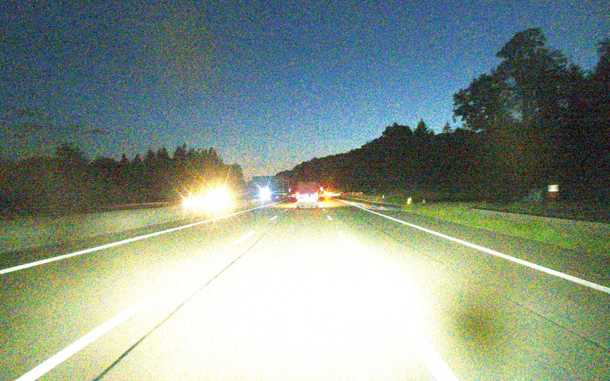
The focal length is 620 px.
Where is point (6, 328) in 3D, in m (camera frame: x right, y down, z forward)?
(-3.49, 1.54, 7.34)

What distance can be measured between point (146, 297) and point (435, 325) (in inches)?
177

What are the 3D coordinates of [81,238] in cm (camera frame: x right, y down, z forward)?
(-780, 159, 2189)

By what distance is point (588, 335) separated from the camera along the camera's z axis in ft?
23.0

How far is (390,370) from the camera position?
566cm

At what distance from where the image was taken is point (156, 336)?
276 inches

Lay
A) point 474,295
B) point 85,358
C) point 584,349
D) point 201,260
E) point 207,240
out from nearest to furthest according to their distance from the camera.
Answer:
point 85,358 < point 584,349 < point 474,295 < point 201,260 < point 207,240

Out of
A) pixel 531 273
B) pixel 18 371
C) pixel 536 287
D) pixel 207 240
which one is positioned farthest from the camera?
pixel 207 240

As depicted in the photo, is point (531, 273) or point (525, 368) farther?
point (531, 273)

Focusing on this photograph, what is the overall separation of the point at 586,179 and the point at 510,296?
49.3 metres

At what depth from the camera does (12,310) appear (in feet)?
27.6

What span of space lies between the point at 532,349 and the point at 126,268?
9.19 meters

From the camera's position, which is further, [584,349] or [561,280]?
[561,280]

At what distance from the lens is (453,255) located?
16408 millimetres

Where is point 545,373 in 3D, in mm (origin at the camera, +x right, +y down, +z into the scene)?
(2148, 1559, 5535)

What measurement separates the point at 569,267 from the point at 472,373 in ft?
30.7

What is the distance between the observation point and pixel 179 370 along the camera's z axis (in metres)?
5.56

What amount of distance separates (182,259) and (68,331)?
785 cm

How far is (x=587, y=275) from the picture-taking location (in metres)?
12.4

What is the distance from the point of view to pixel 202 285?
35.4 feet

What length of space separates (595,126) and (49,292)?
74.3 m

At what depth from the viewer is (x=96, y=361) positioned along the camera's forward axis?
590 centimetres

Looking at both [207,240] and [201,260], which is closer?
[201,260]
